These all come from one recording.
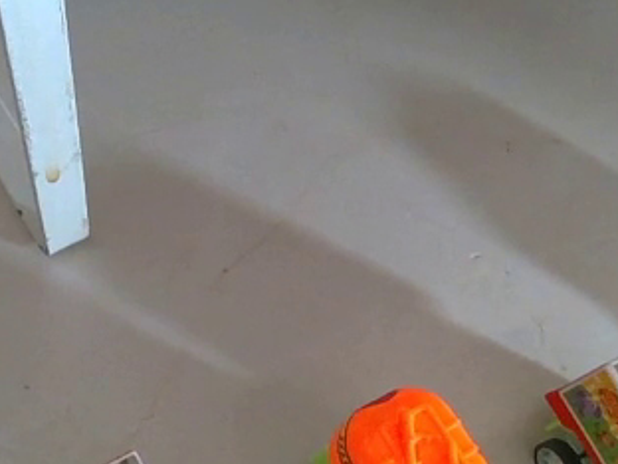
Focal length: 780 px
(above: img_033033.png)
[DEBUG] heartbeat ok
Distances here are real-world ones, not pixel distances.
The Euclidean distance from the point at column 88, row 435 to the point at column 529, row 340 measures 11.6 centimetres.
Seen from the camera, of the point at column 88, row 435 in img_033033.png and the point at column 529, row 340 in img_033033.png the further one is the point at column 529, row 340 in img_033033.png.
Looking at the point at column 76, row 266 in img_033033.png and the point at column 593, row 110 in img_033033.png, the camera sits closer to the point at column 76, row 266 in img_033033.png.
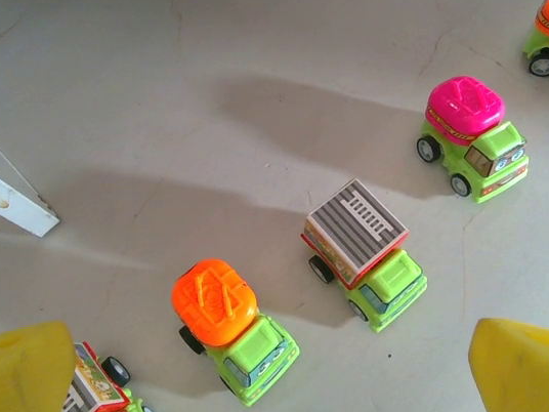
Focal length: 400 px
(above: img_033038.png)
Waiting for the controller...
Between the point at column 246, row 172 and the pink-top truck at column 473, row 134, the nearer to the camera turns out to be the pink-top truck at column 473, row 134.
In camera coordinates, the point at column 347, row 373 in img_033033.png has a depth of 19.4 centimetres.
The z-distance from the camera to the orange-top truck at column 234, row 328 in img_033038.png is 13.8 centimetres.
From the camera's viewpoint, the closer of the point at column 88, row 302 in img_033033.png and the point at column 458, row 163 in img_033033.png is the point at column 88, row 302 in img_033033.png.
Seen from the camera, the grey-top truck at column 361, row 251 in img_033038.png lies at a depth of 14.4 centimetres.
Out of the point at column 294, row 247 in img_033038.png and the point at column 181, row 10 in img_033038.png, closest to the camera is the point at column 294, row 247 in img_033038.png.
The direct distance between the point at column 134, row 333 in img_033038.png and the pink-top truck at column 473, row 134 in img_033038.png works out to 16.7 centimetres.
